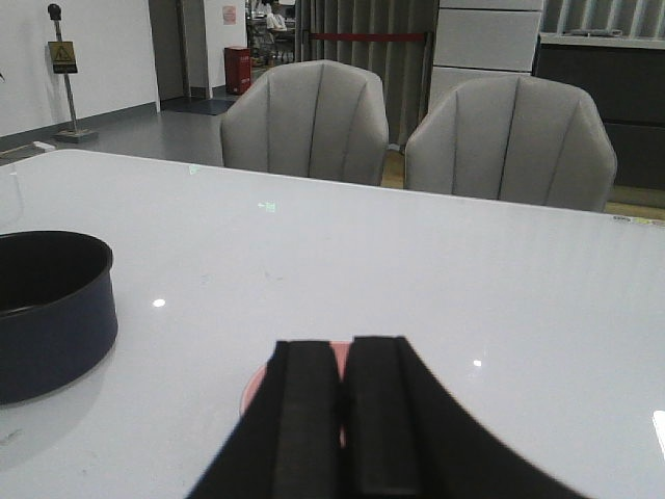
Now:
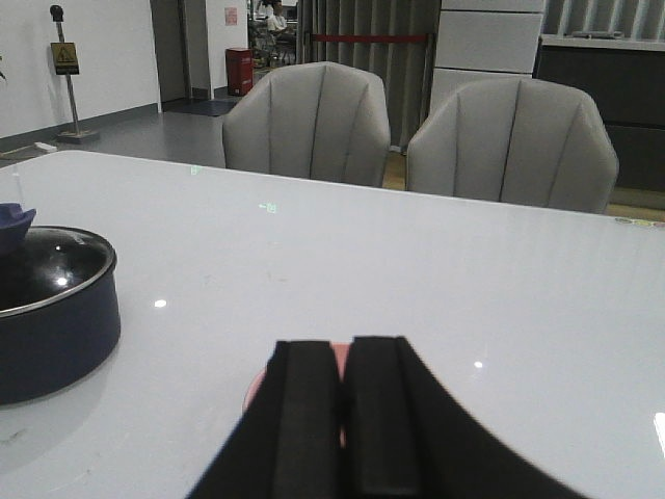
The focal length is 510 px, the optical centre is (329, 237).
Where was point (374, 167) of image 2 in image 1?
[373, 166]
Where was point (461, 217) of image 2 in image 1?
[460, 216]
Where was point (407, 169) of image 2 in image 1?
[406, 168]
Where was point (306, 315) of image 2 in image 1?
[303, 314]
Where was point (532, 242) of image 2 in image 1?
[531, 241]
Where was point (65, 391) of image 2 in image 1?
[62, 391]
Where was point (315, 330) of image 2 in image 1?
[312, 329]
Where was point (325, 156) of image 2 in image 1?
[324, 155]
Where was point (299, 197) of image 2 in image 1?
[297, 195]
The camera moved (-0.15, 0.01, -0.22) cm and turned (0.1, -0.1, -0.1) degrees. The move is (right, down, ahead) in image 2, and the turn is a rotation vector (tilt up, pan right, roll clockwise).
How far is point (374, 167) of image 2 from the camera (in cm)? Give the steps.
Same point in image 1: (373, 166)
Lens distortion: small
Without the rotation = (373, 166) rotated by (-0.1, 0.1, 0.1) degrees = (374, 167)
Parallax in x = 374 − 374 = 0 px, too small to triangulate
Depth ≈ 130.4 cm
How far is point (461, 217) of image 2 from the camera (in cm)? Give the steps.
Same point in image 1: (460, 216)
Lens distortion: small
Without the rotation = (460, 216) rotated by (-0.1, 0.1, 0.1) degrees = (461, 217)
Parallax in x = 461 − 461 = 0 px, too small to triangulate
Depth ≈ 83.1 cm
